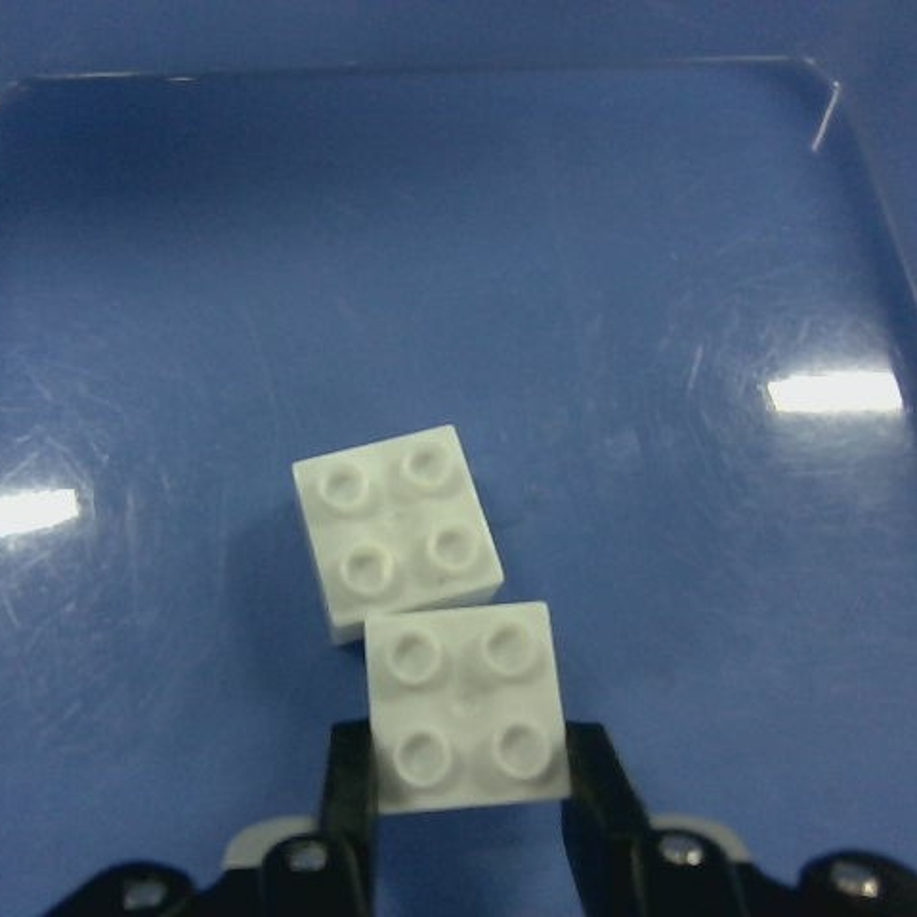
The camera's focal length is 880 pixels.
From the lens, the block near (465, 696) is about 14.5 cm away.
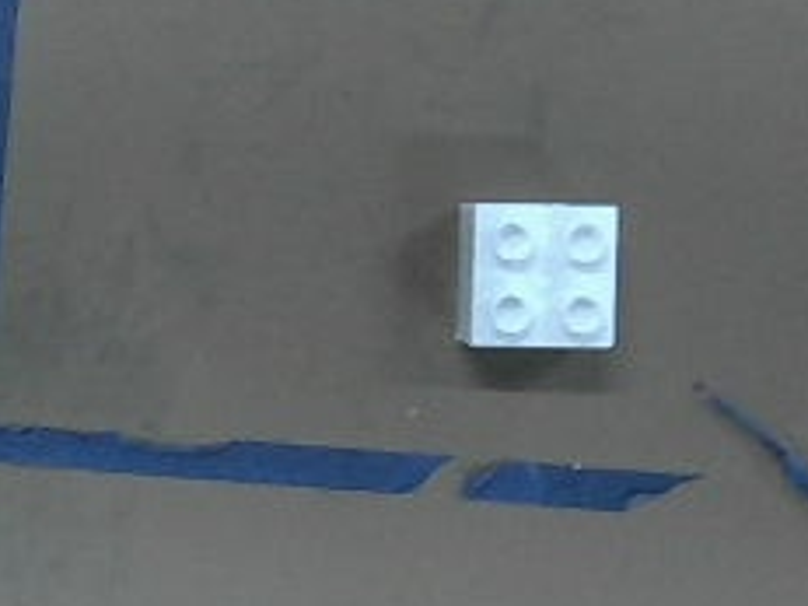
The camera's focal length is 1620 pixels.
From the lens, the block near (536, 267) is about 35.8 cm away.
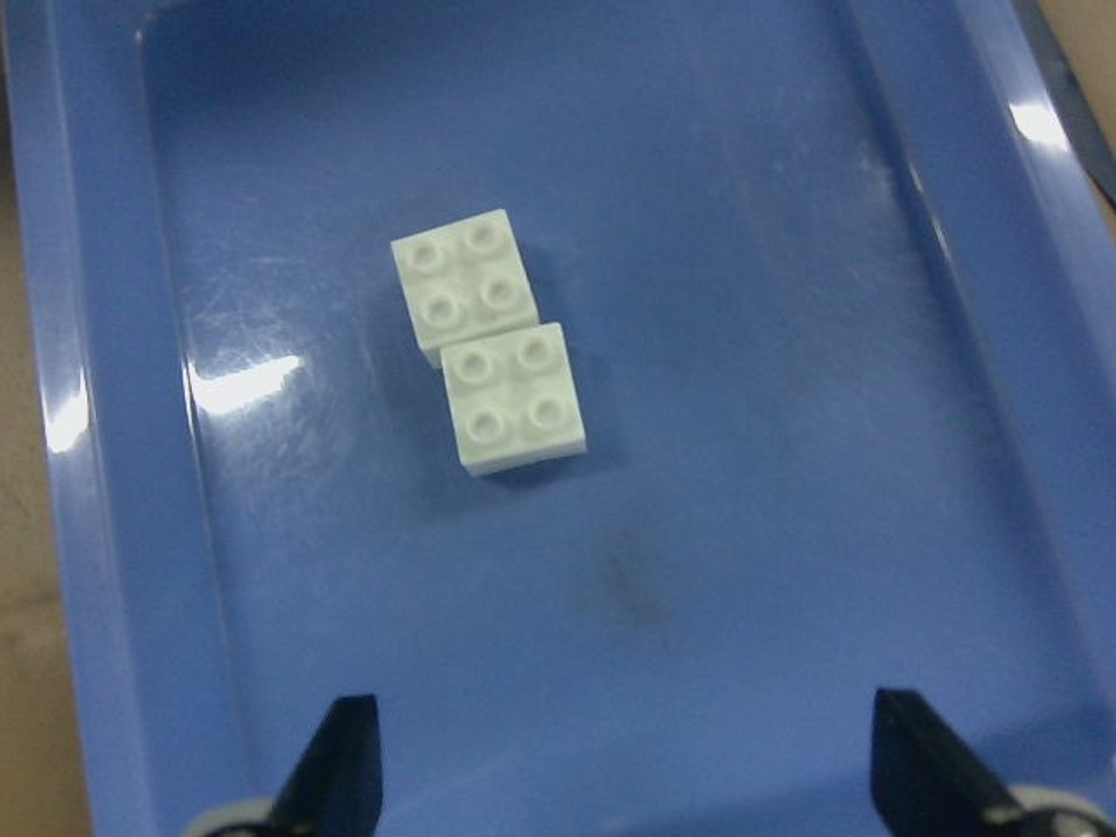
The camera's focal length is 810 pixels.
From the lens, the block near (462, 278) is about 20.8 cm away.
